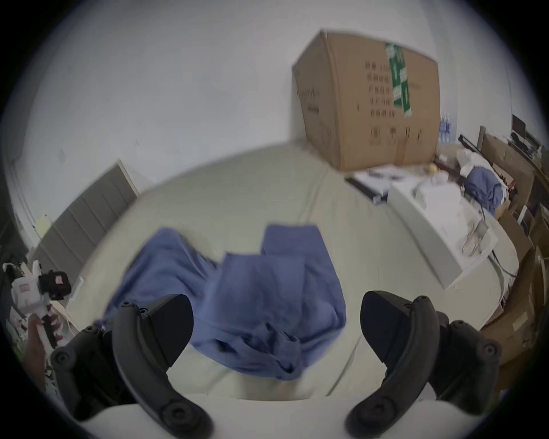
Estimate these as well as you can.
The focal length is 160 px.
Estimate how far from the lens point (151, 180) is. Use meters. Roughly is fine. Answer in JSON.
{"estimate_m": 1.11}
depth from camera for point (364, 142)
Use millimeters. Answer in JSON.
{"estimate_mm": 471}
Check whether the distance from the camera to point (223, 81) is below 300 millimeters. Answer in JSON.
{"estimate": false}
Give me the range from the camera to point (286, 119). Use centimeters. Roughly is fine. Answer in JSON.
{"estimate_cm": 93}
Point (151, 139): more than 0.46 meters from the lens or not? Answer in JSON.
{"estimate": true}
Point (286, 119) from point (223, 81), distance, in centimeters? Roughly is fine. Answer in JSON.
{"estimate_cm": 49}
